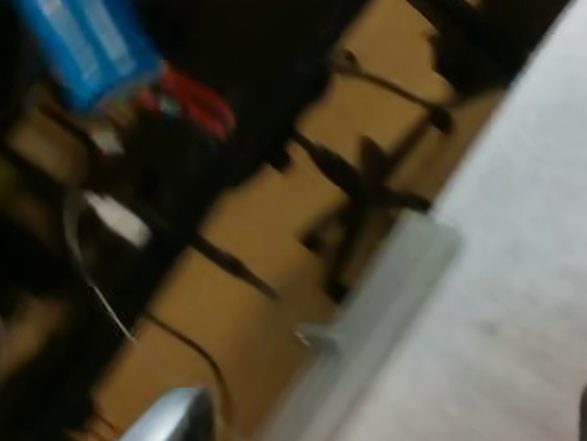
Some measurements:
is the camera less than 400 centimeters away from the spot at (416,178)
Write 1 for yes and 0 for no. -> 1
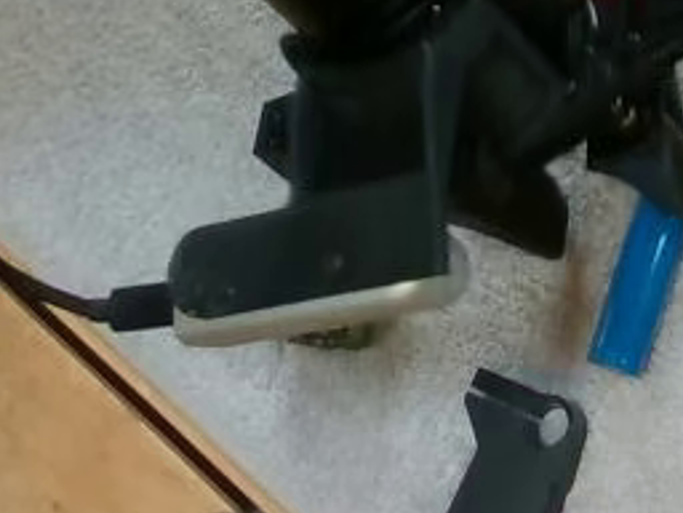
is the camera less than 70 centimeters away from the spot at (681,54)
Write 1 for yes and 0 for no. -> 1
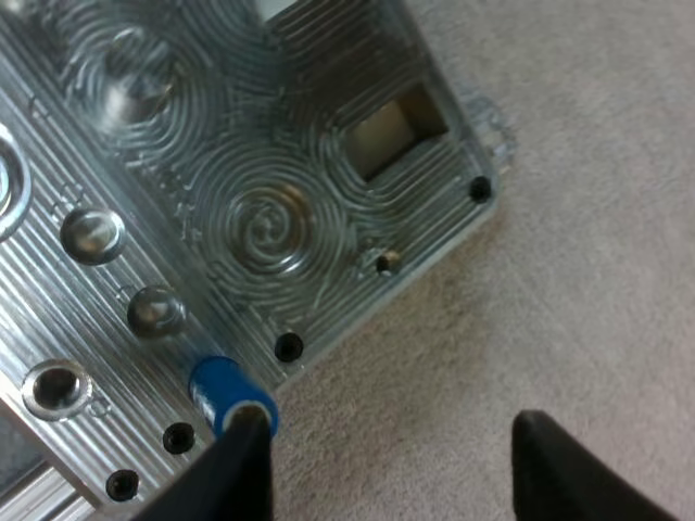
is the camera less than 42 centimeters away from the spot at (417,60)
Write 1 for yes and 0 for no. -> 1
